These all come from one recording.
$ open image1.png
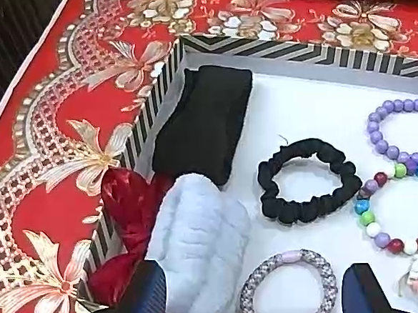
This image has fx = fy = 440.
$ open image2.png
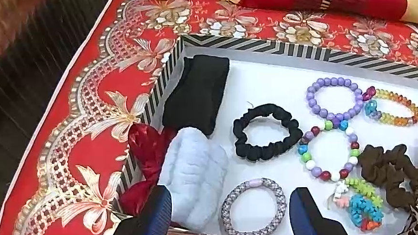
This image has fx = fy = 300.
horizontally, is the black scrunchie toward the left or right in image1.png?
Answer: Right.
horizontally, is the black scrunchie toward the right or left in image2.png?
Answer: Right.
